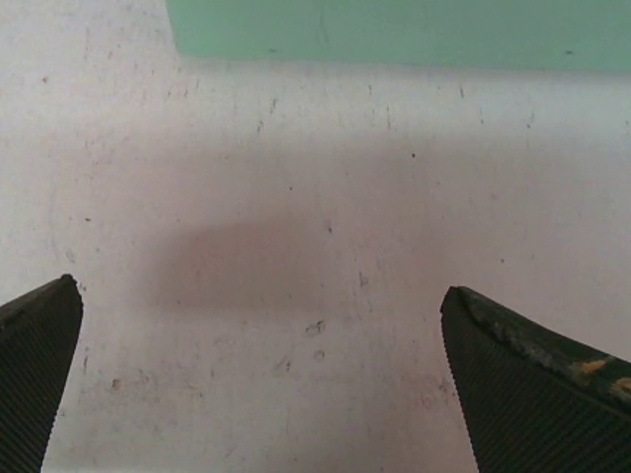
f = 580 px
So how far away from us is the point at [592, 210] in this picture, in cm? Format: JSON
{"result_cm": 20.5}

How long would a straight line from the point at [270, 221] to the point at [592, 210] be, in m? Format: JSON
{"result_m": 0.110}

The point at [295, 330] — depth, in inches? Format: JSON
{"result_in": 7.1}

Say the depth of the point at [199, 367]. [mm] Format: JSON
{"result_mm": 173}

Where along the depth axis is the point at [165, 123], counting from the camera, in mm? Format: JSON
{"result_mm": 205}

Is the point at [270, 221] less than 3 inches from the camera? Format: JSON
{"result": false}

